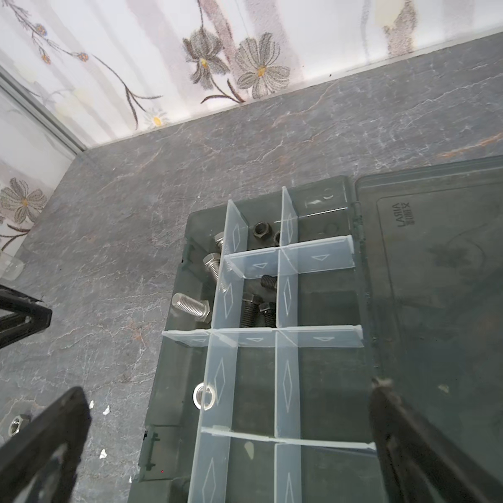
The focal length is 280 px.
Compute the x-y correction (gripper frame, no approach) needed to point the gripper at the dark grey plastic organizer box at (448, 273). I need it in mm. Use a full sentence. In the gripper frame, pointing the fingers straight at the dark grey plastic organizer box at (448, 273) calls for a shift of 192 millimetres right and 42 millimetres down.
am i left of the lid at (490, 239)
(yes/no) yes
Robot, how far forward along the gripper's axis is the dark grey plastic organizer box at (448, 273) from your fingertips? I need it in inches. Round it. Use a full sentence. Along where the gripper points, the separation between its tips and the dark grey plastic organizer box at (448, 273) is 6 inches.
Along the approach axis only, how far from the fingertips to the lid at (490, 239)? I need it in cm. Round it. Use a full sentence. The forward distance from the fingertips along the gripper's axis to the lid at (490, 239) is 16 centimetres.
